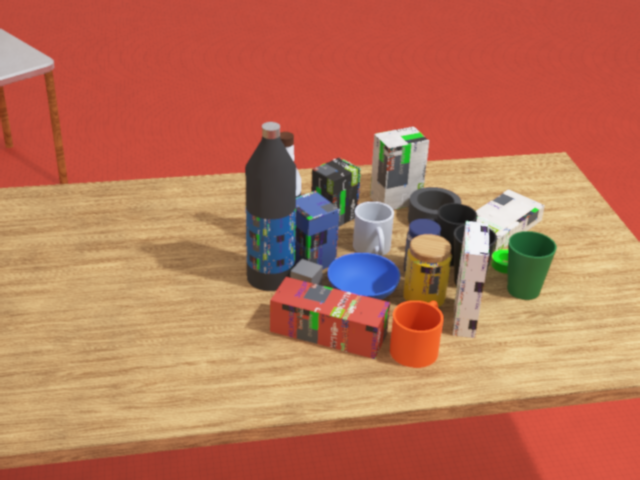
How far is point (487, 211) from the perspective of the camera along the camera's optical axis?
186.6 centimetres

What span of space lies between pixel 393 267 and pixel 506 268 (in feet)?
0.72

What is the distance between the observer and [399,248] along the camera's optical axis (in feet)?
5.95

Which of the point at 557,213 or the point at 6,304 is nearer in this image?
the point at 6,304

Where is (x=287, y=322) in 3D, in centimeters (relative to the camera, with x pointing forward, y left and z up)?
(156.6, 5.5, -13.9)

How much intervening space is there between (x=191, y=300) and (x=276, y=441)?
0.73m

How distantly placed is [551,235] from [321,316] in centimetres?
58.6

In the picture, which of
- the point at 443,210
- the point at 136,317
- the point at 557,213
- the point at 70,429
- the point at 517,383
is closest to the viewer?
the point at 70,429

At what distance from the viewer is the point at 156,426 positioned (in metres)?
1.40

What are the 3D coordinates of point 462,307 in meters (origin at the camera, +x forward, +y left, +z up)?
(1.562, -0.239, -0.113)

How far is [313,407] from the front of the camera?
1444 mm

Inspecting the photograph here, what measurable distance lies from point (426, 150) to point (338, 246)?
0.891 feet

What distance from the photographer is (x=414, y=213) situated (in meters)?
1.86

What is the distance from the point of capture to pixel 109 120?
143.01 inches

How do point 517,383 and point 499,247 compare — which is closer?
point 517,383

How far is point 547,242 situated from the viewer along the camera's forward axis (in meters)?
1.68

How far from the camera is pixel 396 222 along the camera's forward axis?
188.9 cm
